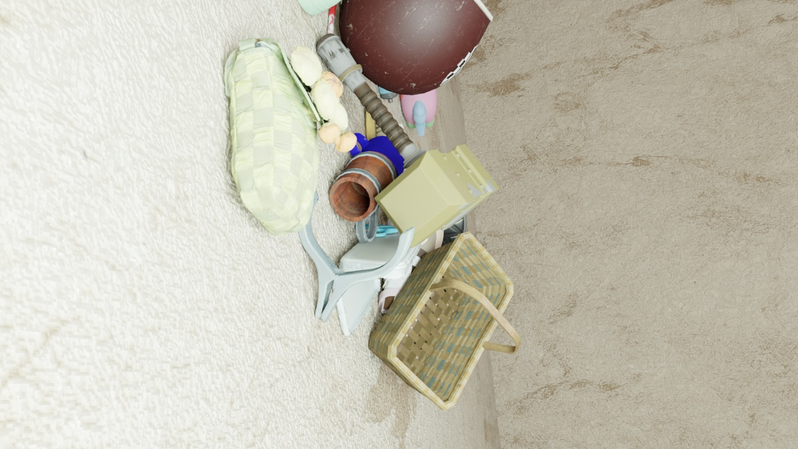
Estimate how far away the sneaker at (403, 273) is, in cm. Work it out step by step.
Edge pixels: (444, 226), (378, 307)
True span parallel to the image plane ≈ 18.2 cm
Span in the image = √((444 − 378)² + (307 − 226)²) = 104 px
Focal length ≈ 570 px
Distance from the camera = focal length × true span / span in the image = 570 × 18.2 / 104 = 99.8 cm
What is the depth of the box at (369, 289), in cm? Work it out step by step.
Edge pixels: (399, 236), (336, 310)
True span parallel to the image plane ≈ 14.5 cm
Span in the image = √((399 − 336)² + (310 − 236)²) = 97 px
Distance from the camera = focal length × true span / span in the image = 570 × 14.5 / 97 = 85.2 cm
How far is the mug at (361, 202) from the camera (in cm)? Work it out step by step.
Edge pixels: (387, 157), (359, 241)
True span parallel to the image plane ≈ 13.1 cm
Span in the image = √((387 − 359)² + (241 − 157)²) = 89 px
Distance from the camera = focal length × true span / span in the image = 570 × 13.1 / 89 = 83.9 cm
